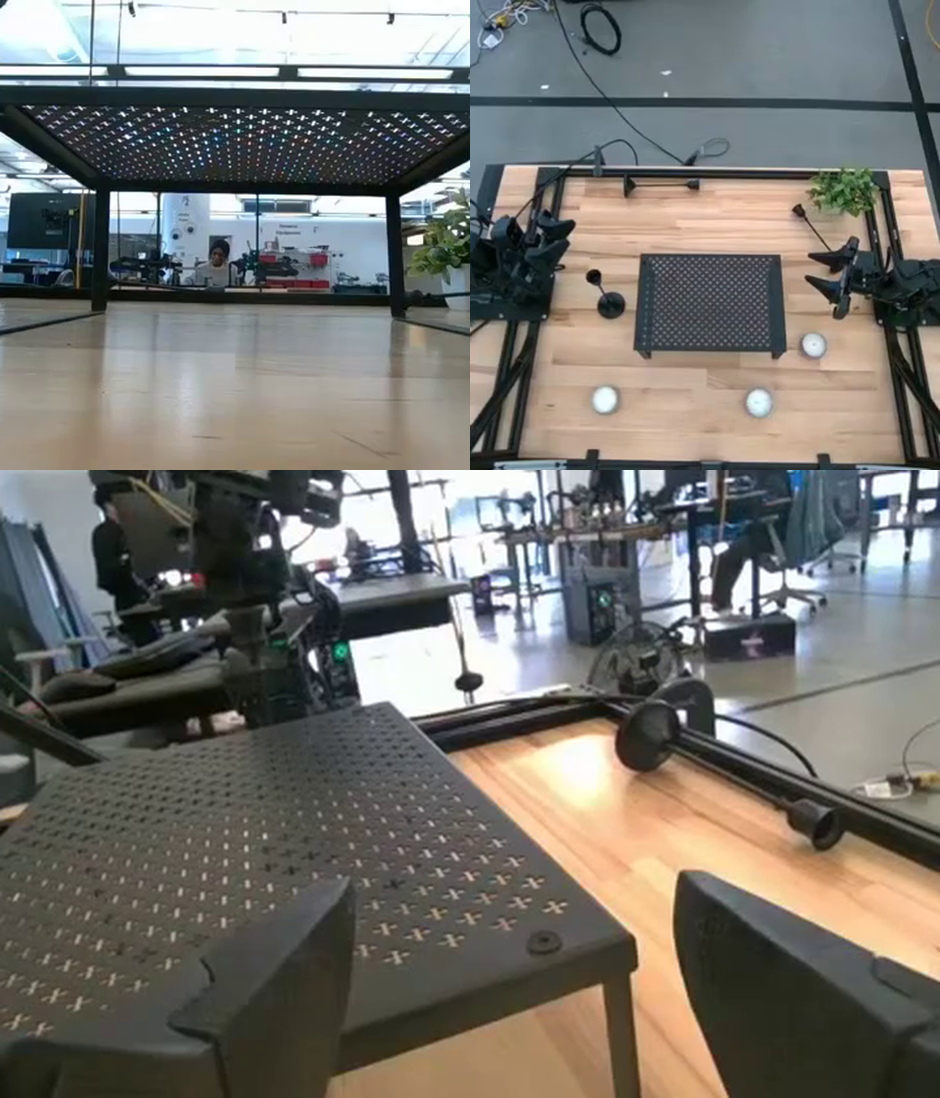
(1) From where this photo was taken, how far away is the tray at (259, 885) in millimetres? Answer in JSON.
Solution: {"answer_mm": 235}
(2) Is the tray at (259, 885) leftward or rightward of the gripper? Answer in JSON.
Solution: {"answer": "left"}
